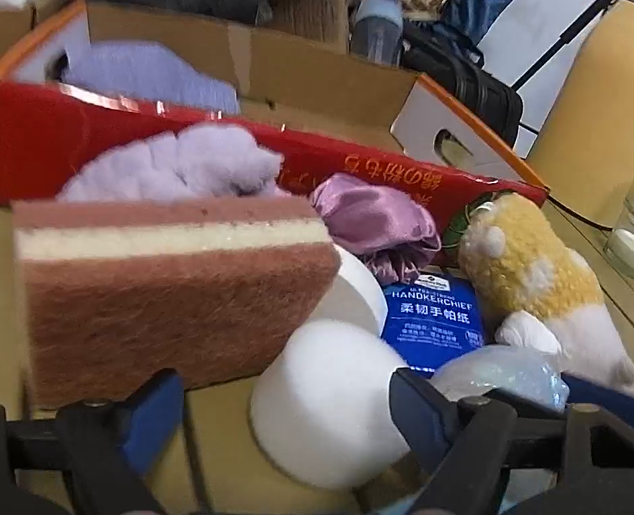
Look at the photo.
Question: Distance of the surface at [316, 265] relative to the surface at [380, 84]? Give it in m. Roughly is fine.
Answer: 0.36m

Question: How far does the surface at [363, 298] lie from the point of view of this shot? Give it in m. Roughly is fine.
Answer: 0.21m

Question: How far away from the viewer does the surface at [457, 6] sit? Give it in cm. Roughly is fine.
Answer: 85cm

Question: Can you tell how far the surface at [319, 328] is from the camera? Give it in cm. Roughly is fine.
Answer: 18cm

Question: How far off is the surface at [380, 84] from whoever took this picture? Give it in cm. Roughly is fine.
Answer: 47cm

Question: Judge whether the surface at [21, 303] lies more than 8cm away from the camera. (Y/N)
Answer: Y

